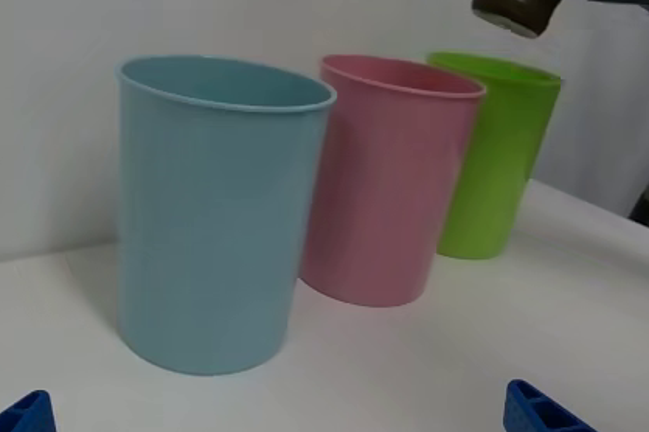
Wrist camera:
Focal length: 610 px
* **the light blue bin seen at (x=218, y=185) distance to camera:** 15 in
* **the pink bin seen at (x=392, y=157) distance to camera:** 20 in
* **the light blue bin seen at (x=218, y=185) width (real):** 5 in
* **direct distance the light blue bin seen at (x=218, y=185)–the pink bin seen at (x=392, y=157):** 7 in
